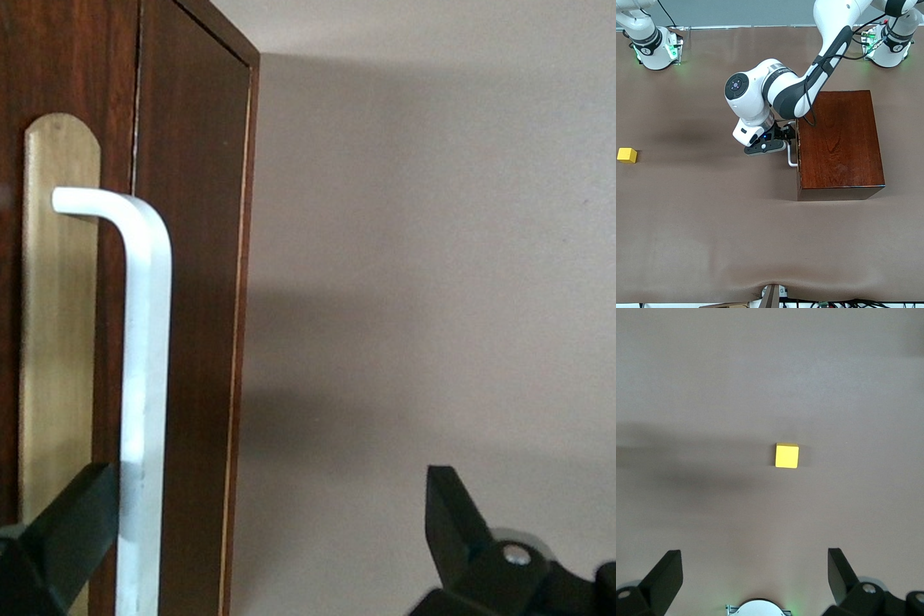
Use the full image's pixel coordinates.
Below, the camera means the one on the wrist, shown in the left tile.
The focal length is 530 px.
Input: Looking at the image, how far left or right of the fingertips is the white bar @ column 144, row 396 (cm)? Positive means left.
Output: 3.3
